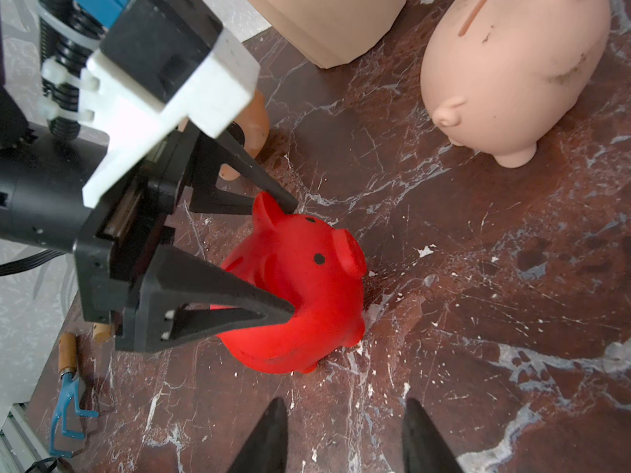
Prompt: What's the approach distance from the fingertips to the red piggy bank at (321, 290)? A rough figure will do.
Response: The red piggy bank is 4 in ahead.

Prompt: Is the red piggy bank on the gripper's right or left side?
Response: I'd say left.

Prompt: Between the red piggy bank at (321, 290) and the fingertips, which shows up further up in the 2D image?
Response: The red piggy bank at (321, 290) is further up in the 2D image.

